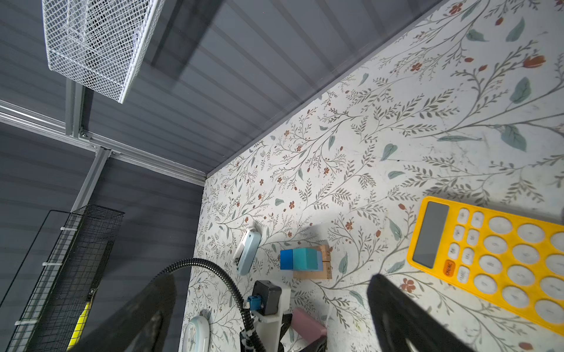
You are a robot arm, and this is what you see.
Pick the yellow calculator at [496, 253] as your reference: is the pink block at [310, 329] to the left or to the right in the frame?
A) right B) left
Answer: B)
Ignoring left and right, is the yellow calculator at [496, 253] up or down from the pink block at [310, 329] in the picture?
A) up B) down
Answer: A)
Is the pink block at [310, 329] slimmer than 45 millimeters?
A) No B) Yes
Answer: B)
